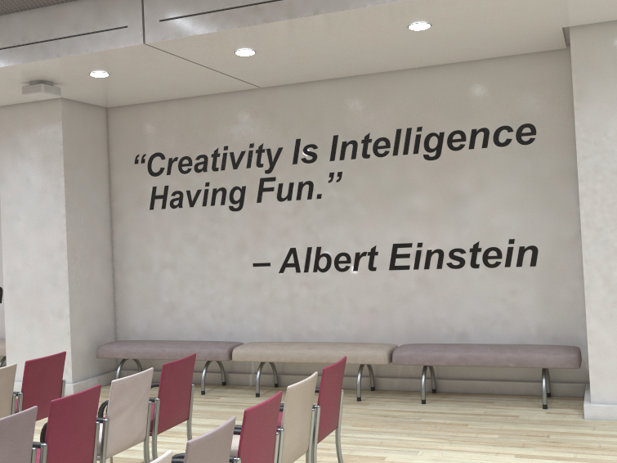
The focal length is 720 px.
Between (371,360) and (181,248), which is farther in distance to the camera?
(181,248)

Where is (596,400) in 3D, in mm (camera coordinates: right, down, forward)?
(2567, 1500, 6441)

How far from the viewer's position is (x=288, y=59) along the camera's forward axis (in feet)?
23.5

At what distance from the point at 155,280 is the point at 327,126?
296 centimetres

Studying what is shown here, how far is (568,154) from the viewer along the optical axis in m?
7.29

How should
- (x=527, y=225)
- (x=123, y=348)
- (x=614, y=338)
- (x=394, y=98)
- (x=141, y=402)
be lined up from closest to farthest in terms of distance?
(x=141, y=402), (x=614, y=338), (x=527, y=225), (x=394, y=98), (x=123, y=348)

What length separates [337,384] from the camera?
4979 millimetres

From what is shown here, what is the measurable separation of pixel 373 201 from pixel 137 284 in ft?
10.8

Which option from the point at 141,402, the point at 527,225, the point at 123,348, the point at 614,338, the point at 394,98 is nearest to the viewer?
the point at 141,402

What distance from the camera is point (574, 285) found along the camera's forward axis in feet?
23.9

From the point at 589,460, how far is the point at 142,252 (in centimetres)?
589

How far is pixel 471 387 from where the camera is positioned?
7.65 metres

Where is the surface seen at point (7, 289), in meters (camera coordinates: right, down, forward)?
(-3.69, 0.71, 8.99)

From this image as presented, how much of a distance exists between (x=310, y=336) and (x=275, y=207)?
5.10 ft

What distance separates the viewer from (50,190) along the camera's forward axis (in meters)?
8.72

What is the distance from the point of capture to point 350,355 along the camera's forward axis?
25.0 ft

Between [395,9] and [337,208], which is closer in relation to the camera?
[395,9]

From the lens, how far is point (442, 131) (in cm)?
777

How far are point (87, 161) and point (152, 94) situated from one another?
4.06 feet

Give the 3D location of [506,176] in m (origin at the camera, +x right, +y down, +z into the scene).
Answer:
(2.07, -0.58, 7.52)

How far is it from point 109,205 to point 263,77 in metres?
2.88

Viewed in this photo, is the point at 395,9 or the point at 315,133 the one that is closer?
the point at 395,9

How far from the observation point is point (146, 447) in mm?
5141
